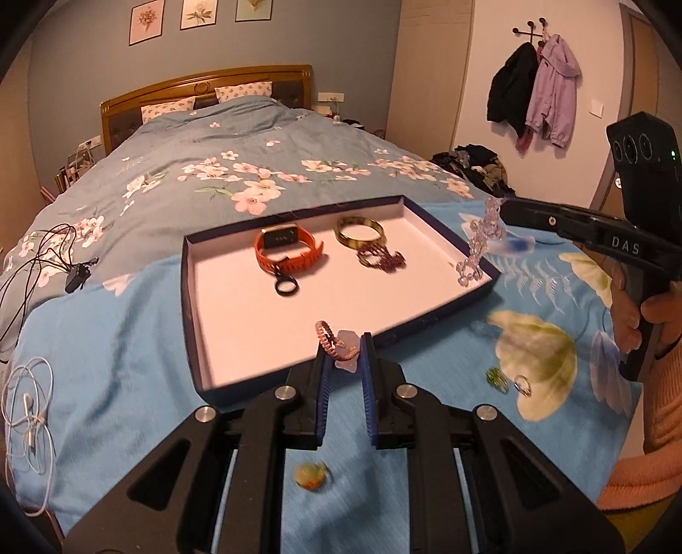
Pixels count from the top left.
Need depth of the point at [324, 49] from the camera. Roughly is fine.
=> 65 in
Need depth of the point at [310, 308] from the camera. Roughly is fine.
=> 9 in
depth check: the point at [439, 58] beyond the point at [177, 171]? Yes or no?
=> yes
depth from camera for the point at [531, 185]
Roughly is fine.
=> 51 in
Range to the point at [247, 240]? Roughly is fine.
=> 11 in
